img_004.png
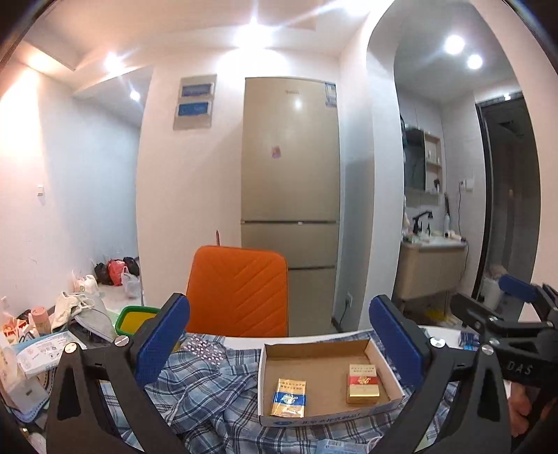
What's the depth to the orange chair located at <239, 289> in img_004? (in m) 0.68 meters
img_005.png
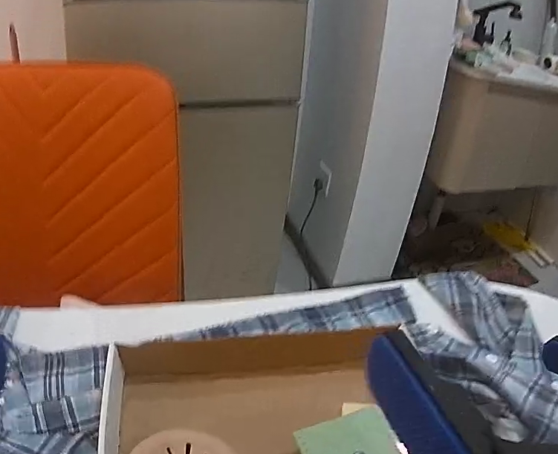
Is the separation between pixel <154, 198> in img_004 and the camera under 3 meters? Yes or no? Yes
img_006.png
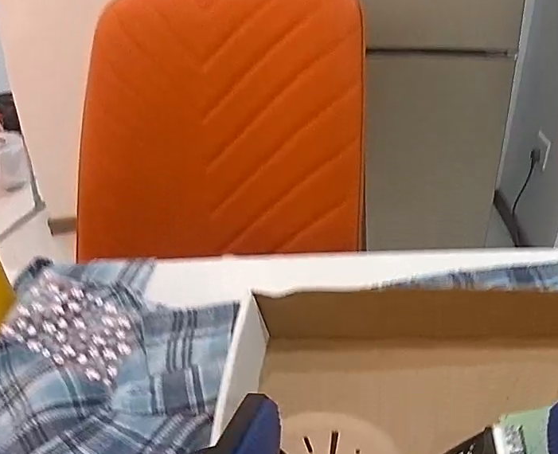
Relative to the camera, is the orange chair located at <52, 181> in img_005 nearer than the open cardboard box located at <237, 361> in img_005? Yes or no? No
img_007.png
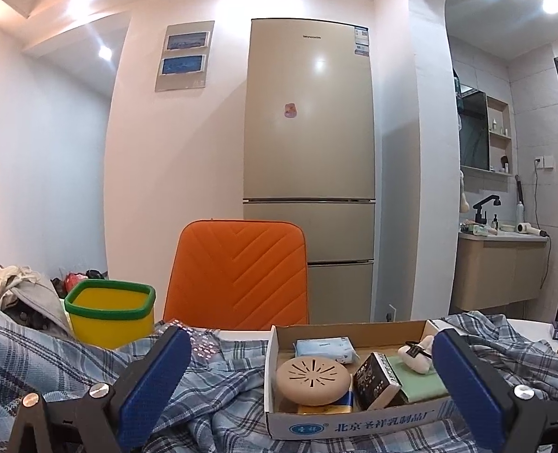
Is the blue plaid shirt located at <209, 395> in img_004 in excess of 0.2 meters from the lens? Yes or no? Yes
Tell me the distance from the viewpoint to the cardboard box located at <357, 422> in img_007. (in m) 0.21 meters
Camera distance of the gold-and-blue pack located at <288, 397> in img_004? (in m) 0.28 meters
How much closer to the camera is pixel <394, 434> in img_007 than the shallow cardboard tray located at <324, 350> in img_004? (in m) 0.20 meters
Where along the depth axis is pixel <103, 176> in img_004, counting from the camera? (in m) 2.18 meters
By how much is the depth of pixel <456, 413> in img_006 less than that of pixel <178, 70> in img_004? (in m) 1.07 meters
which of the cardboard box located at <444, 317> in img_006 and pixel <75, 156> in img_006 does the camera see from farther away Pixel <75, 156> in img_006
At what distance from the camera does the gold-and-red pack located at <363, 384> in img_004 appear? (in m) 0.29 meters
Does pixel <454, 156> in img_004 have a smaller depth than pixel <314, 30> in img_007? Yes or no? No
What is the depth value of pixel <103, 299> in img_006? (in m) 0.33 meters
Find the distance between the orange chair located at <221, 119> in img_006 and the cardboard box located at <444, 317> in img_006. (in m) 0.35 meters
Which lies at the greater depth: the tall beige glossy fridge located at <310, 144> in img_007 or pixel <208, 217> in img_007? Pixel <208, 217> in img_007
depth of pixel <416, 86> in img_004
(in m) 1.42 meters
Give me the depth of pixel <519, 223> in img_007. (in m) 1.47 meters
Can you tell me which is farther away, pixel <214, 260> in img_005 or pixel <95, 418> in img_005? Pixel <214, 260> in img_005
